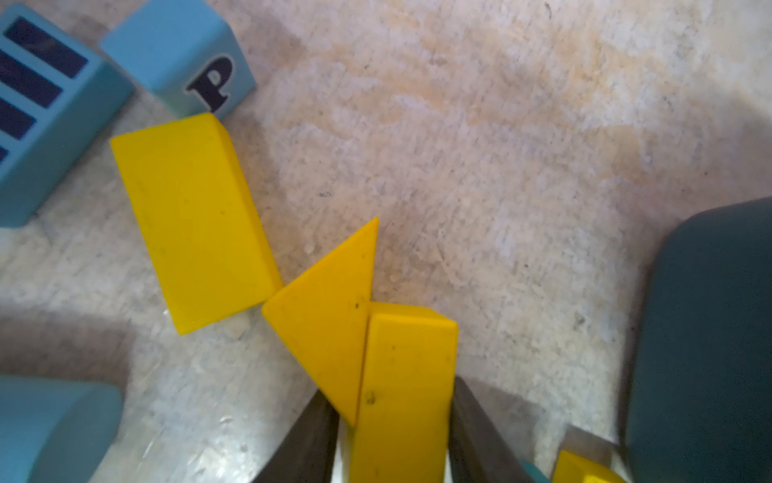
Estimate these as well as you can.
Q: Horizontal direction for moving the yellow brick seen at x=419, y=391 to the chunky yellow block seen at x=178, y=163? (left/right)
A. right B. left
A: B. left
Q: Could you check if the yellow brick seen at x=419, y=391 is to the left or right of the light-blue block seen at x=175, y=46 in this image?
A. right B. left
A: A. right
Q: Which way does the light-blue block seen at x=175, y=46 have to go in the picture to reach the yellow brick seen at x=419, y=391? Up or down?
A. down B. up
A: A. down
Q: Looking at the picture, is the light-blue block seen at x=175, y=46 down or up from the chunky yellow block seen at x=178, y=163? Just say which.
A. up B. down
A: A. up
